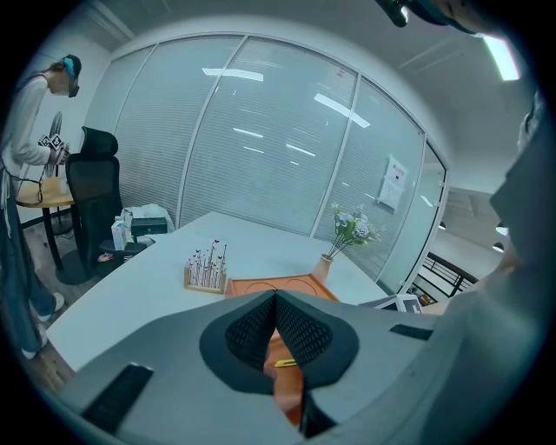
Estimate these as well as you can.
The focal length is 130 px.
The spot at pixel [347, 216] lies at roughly 37.1 cm from the camera.
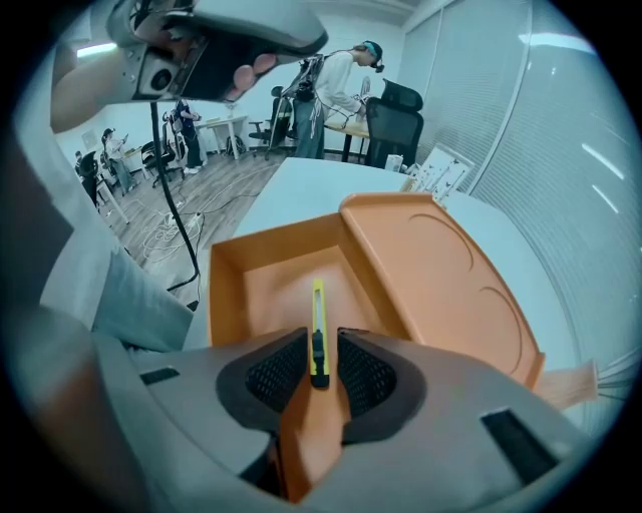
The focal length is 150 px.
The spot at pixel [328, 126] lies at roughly 107.3 cm from the camera.
